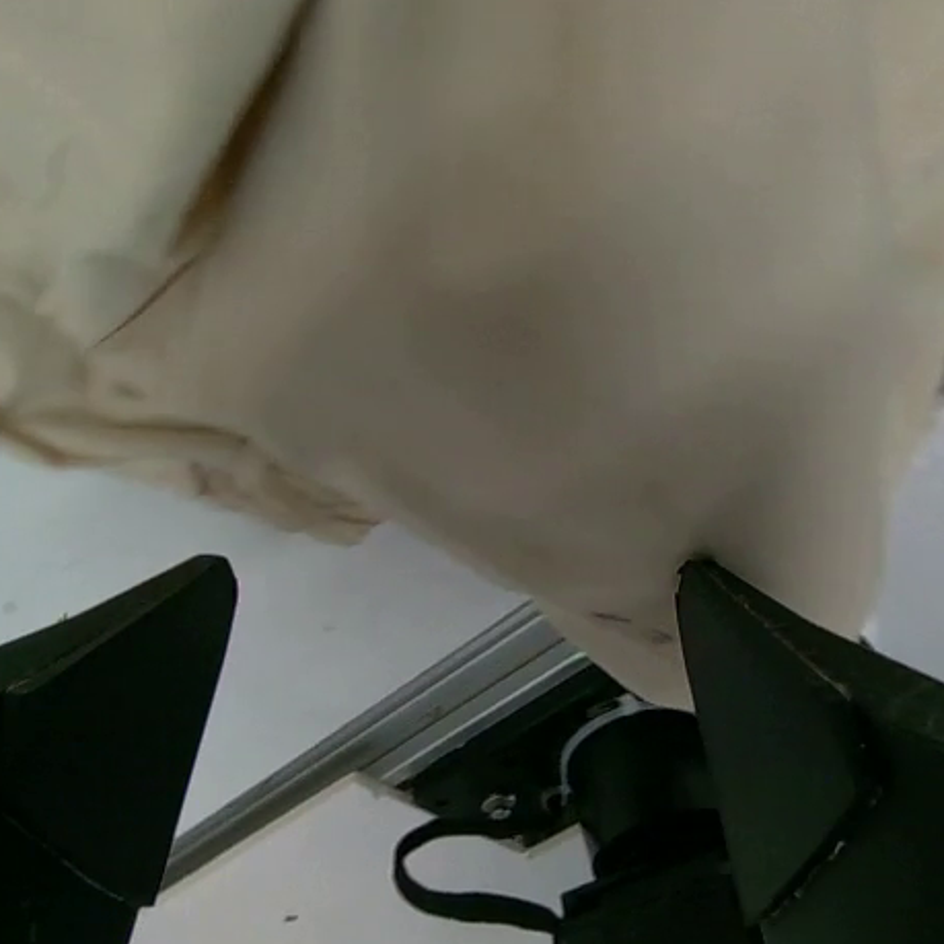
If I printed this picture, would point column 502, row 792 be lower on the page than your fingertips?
yes
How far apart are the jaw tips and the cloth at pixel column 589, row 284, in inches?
approximately 2.3in
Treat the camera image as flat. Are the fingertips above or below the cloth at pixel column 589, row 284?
below
